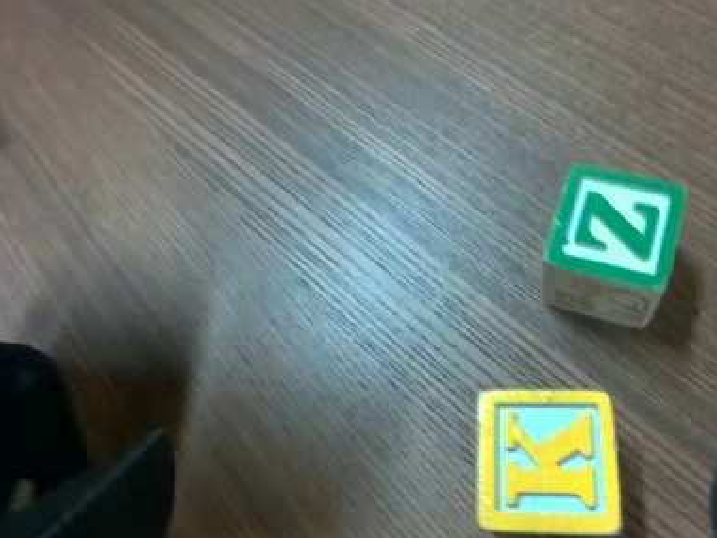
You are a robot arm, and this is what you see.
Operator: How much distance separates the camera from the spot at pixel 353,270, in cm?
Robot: 20.1 centimeters.
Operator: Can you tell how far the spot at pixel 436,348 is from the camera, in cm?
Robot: 18.4 centimeters.
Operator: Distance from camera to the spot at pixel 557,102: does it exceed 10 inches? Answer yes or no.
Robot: No.
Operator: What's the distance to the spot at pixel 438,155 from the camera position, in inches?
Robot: 8.3 inches.
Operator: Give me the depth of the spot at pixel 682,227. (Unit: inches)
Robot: 7.0 inches.
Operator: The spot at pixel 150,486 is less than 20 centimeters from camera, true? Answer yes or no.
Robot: Yes.
